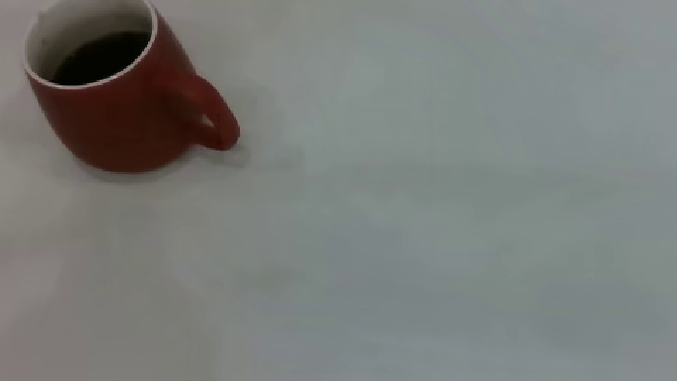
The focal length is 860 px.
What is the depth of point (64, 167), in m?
0.578
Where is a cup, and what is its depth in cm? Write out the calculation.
Position in the image: (130, 120)
Edge pixels: (60, 136), (179, 47)
Size in pixels = √((179 − 60)² + (136 − 47)²) = 149 px
Real size ≈ 9.6 cm
Distance from the camera = focal length × real size ÷ size in pixels = 860 × 9.6 ÷ 149 = 55.4 cm
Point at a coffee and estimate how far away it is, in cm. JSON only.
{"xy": [102, 57], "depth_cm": 56.3}
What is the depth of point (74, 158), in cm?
58.2
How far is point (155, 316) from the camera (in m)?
0.523
